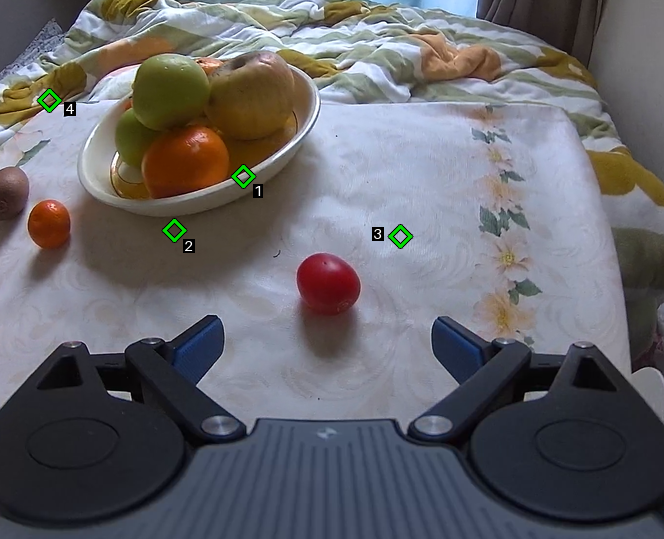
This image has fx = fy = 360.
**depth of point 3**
8.5 inches.

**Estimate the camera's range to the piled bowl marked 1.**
7.9 inches.

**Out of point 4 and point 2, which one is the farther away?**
Point 4.

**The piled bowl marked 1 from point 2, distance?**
2.5 inches.

